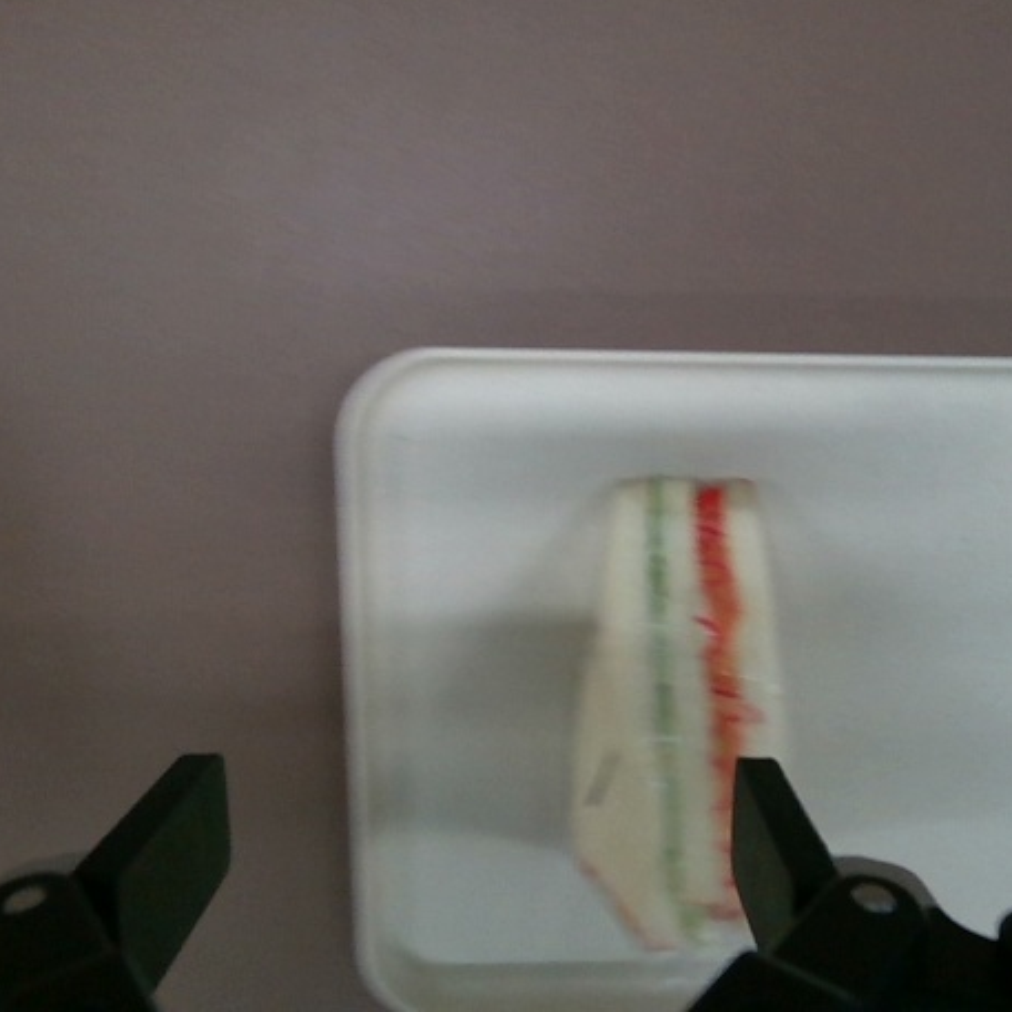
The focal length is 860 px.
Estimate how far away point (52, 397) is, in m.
0.301
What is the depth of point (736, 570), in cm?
29.0
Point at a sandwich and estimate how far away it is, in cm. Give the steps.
Pixel: (680, 703)
Edge pixels: (658, 947), (704, 482)
Size in the image = √((704 - 658)² + (947 - 482)²) = 467 px
True size ≈ 15.2 cm
Distance from the camera = focal length · true size / size in the image = 860 · 15.2 / 467 = 28.0 cm
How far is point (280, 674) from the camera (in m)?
0.324
